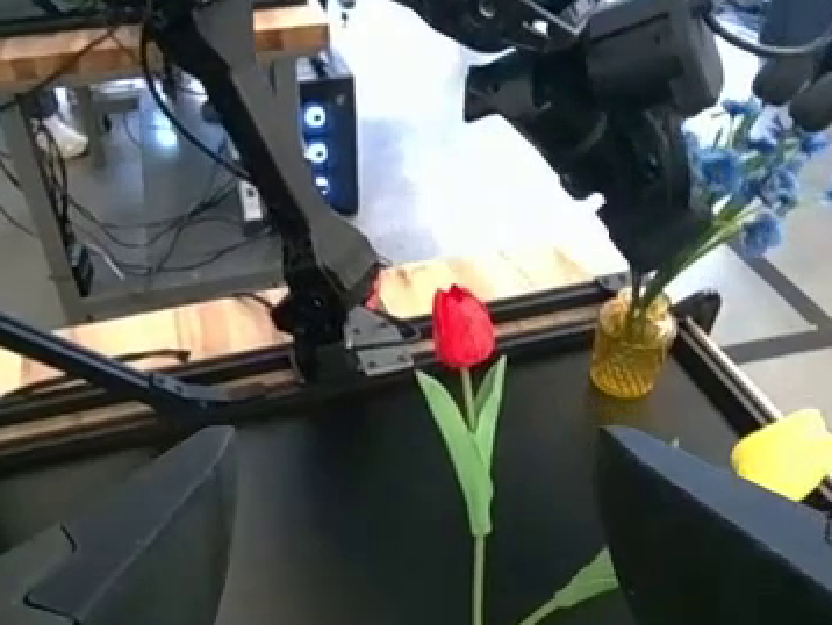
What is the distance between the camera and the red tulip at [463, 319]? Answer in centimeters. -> ~41.6 cm
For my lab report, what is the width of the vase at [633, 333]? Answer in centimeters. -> ~6.7 cm
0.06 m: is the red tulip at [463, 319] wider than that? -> no
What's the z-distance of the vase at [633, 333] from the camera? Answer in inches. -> ~28.1 in
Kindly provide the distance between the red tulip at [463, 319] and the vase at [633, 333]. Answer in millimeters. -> ~360 mm
